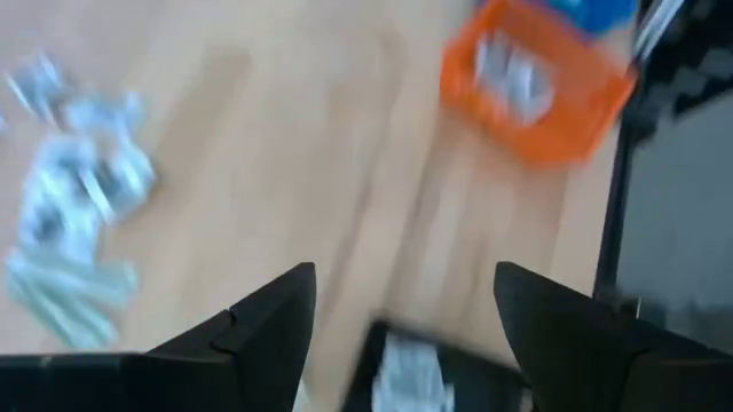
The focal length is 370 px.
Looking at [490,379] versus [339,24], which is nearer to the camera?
[490,379]

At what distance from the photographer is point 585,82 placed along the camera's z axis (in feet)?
1.15

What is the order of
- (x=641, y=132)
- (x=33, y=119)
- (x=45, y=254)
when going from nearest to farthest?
(x=45, y=254) < (x=33, y=119) < (x=641, y=132)

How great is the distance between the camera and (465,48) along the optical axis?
33.7cm

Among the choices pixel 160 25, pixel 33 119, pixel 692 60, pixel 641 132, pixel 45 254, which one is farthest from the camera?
pixel 692 60

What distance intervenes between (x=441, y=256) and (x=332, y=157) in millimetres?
133

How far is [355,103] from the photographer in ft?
1.16

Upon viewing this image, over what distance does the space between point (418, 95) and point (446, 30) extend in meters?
0.09

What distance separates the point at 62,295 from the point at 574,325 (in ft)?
1.14

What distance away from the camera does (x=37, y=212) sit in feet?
0.96

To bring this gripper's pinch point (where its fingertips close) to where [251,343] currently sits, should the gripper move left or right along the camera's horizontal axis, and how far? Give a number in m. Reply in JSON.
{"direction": "left", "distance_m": 0.031}

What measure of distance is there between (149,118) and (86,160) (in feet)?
0.20

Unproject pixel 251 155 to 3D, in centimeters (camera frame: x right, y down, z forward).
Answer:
(-10.5, -4.9, 33.0)

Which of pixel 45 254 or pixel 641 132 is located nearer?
pixel 45 254

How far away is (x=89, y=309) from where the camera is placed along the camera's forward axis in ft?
0.92

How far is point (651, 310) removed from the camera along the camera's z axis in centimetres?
28.6

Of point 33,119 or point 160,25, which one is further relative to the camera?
point 160,25

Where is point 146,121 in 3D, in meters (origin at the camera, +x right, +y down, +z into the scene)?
(-0.197, -0.077, 0.325)

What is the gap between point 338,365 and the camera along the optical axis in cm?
29.6

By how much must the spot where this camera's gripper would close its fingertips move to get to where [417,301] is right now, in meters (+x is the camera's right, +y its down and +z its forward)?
(0.031, 0.059, 0.207)

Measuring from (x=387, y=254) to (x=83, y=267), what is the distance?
243 millimetres

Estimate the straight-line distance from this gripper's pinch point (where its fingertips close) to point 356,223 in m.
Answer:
0.22

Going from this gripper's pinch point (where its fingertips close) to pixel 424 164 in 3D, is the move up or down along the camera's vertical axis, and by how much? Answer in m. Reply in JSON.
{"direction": "up", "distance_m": 0.062}

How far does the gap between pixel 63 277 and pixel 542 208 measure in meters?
0.41

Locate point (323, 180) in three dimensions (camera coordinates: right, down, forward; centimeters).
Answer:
(-4.1, -2.6, 33.2)

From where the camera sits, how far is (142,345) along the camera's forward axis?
0.924 feet

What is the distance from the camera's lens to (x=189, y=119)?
0.33 m
